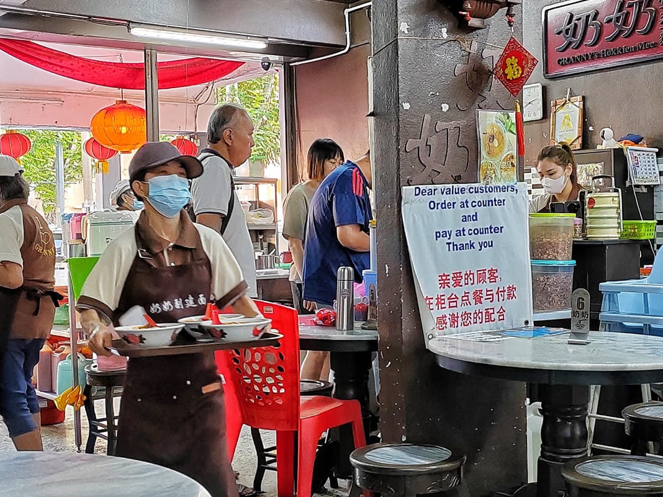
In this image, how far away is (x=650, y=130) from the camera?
5.80 meters

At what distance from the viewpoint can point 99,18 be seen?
23.0 feet

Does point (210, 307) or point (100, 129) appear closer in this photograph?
point (210, 307)

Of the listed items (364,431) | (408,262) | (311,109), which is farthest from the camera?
(311,109)

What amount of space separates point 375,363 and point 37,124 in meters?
5.03

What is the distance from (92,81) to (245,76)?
175 cm

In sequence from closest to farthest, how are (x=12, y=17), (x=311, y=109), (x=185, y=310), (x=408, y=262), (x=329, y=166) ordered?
(x=185, y=310), (x=408, y=262), (x=329, y=166), (x=12, y=17), (x=311, y=109)

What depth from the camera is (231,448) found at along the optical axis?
2.78 metres

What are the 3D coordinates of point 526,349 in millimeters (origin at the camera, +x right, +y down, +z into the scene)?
(624, 323, 2673)

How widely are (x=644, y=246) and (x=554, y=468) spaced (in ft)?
10.3

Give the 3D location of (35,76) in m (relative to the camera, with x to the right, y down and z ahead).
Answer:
(-2.60, -1.51, 7.49)

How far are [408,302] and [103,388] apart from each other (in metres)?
1.52

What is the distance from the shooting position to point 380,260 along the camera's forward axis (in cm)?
313

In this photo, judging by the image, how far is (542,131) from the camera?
21.6ft

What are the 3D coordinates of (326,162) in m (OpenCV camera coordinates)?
(-0.02, -0.45, 4.47)

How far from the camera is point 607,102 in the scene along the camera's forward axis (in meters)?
6.08

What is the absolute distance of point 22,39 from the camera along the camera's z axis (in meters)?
7.22

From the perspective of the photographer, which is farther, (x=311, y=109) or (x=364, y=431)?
(x=311, y=109)

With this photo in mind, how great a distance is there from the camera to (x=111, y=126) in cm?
701

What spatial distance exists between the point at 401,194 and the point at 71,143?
13.7 ft

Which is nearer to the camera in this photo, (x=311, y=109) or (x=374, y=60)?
(x=374, y=60)

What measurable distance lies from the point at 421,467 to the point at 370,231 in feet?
4.92

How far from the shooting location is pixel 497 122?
3.17 m
